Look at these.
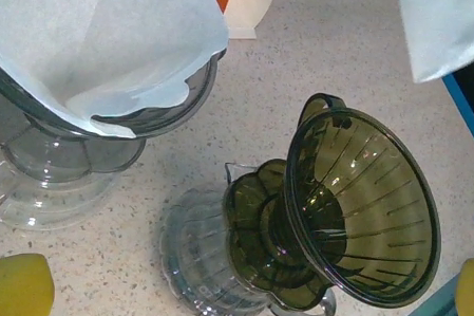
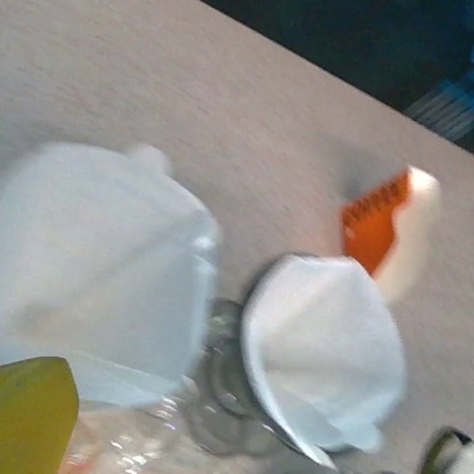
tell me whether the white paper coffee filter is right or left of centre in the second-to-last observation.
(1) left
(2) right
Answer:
(1)
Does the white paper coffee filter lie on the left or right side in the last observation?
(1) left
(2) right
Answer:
(2)
